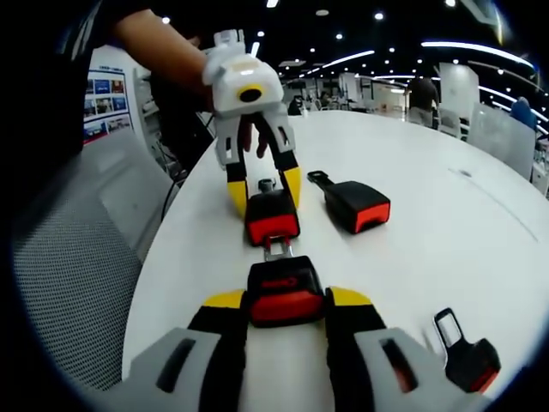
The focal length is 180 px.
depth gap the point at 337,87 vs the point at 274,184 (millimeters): 4459
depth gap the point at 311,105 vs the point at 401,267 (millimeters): 4901
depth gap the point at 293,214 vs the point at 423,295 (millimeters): 70
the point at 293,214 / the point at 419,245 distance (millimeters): 133
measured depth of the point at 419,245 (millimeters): 140
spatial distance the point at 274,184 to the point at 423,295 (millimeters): 245
